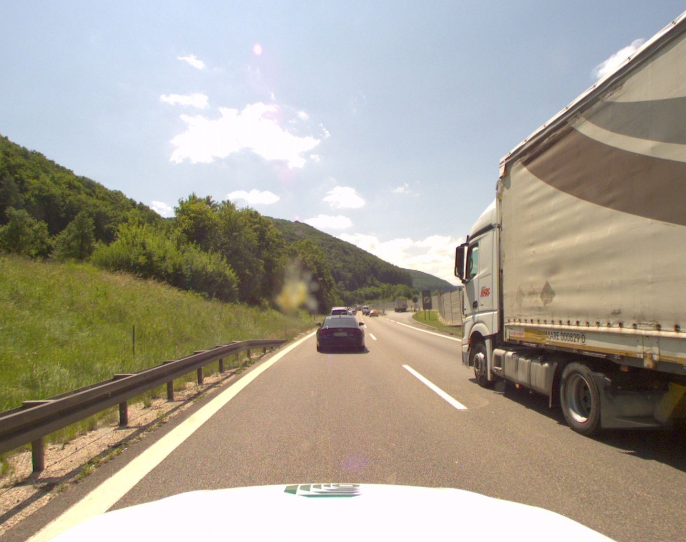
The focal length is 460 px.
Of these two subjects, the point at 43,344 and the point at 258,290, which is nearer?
the point at 43,344

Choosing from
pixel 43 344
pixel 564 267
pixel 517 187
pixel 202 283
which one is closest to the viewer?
pixel 564 267

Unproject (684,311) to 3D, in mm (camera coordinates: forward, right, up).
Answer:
(4179, 2926, -359)

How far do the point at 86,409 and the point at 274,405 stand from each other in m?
3.13

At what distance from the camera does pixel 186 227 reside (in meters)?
50.7

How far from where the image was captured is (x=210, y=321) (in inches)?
950

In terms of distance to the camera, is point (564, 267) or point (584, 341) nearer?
point (584, 341)

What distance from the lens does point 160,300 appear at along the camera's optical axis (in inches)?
866

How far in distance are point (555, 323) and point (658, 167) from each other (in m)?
2.38

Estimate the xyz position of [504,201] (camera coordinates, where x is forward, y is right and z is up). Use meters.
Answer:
(8.30, 2.75, 1.16)

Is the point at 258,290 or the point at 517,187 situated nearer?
the point at 517,187

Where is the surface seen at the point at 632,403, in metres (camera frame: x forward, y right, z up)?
(4.80, 2.92, -1.34)

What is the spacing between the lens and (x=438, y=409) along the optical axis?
7.13 m

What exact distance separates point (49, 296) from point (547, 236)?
13.4m

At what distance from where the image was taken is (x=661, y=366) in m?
4.50

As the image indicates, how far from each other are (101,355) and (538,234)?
10.3m

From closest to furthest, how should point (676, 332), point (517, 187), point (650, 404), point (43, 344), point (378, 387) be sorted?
point (676, 332) → point (650, 404) → point (517, 187) → point (378, 387) → point (43, 344)

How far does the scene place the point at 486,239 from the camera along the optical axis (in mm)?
9277

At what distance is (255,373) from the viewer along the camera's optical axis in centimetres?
1149

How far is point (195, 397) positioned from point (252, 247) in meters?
45.7

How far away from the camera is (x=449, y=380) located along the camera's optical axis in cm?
1018

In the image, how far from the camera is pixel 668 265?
4.39 m

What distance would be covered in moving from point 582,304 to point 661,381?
44.9 inches
